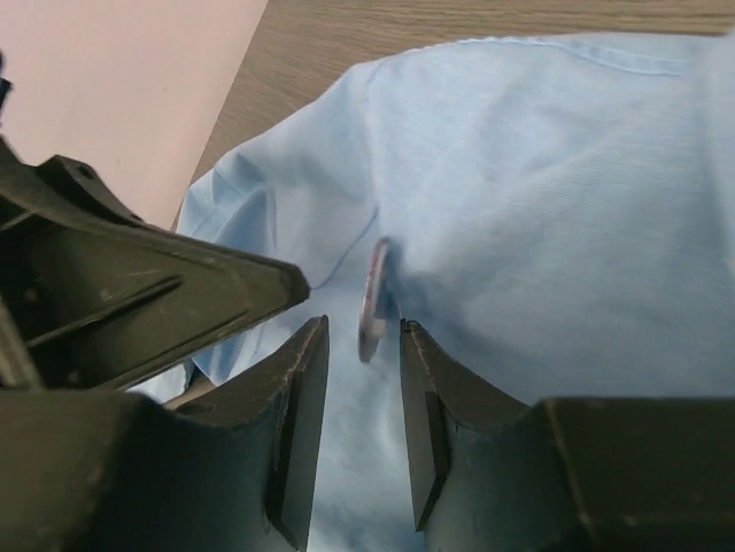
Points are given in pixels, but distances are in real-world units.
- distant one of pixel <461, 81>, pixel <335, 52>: Pixel <335, 52>.
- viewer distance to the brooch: 16 centimeters.
